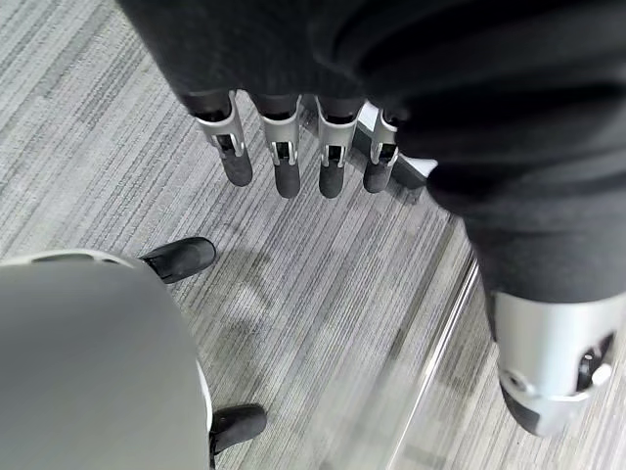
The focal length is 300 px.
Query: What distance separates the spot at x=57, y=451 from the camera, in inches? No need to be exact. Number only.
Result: 4
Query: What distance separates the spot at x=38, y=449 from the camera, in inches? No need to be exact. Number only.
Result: 4
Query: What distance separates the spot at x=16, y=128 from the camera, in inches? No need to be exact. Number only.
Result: 17
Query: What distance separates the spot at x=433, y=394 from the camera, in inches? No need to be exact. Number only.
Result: 27
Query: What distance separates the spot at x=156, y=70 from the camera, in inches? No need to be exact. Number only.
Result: 20
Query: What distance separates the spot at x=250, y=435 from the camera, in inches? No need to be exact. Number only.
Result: 21
